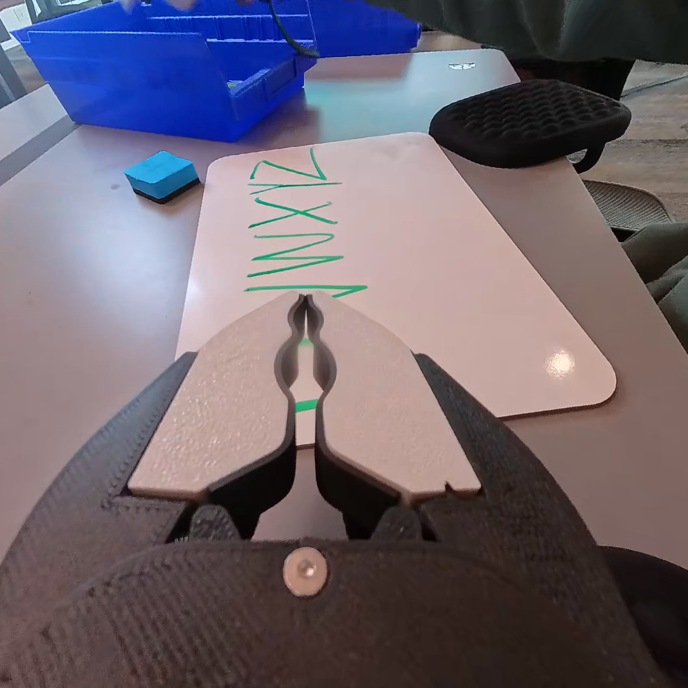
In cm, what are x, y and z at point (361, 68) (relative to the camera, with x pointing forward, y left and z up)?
(53.3, -2.2, 41.7)

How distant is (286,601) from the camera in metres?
0.049

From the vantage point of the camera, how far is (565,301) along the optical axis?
0.234m

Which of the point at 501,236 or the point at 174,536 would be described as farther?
the point at 501,236

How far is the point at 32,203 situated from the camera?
32.1 cm

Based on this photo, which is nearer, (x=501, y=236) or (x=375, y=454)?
(x=375, y=454)

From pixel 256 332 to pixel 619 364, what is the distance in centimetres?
19.6

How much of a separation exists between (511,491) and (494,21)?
14.68 inches

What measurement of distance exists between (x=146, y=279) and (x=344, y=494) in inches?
9.47

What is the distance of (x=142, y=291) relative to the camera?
244mm

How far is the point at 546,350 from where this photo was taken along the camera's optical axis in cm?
21.1

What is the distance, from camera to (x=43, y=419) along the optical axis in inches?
7.27

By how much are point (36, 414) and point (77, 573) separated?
0.188 metres

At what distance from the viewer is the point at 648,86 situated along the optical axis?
91.09 inches

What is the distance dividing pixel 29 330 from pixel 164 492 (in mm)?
242

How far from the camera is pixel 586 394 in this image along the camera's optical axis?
19.5 cm

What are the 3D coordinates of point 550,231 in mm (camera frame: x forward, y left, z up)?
(276, -145, 82)

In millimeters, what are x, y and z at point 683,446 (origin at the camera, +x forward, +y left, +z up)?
(181, -146, -44)

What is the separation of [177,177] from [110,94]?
0.199 m

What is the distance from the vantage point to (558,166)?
0.333 m
